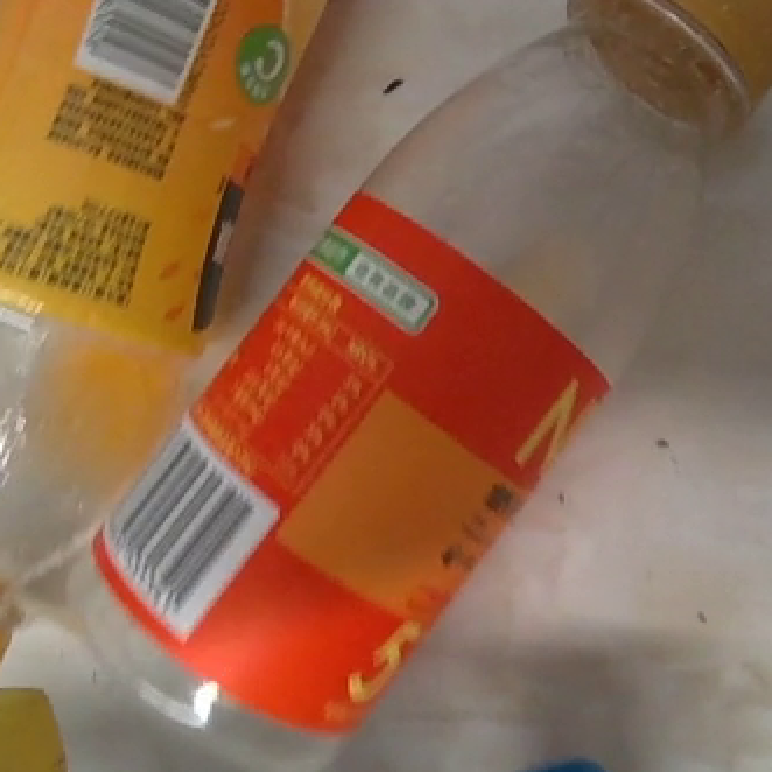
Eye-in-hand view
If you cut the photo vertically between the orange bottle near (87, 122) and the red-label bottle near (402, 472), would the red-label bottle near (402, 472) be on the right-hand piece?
Yes.

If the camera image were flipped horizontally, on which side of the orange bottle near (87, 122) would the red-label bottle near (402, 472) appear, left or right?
Left.

